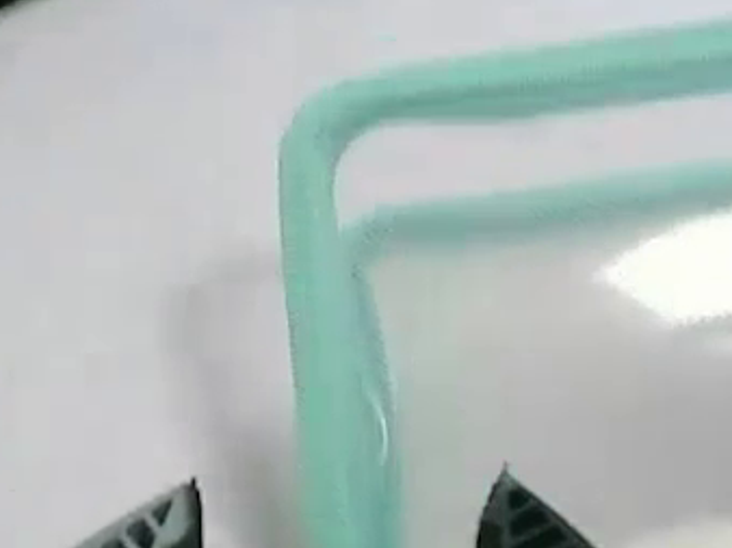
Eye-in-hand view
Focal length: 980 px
how far away is the spot at pixel (434,291) from the camera in this shot
approx. 0.293m
How far is the spot at pixel (208,274) from where the picture was taken?
approx. 0.310m
Give me the range from the camera to the spot at pixel (213,193).
approx. 0.332m
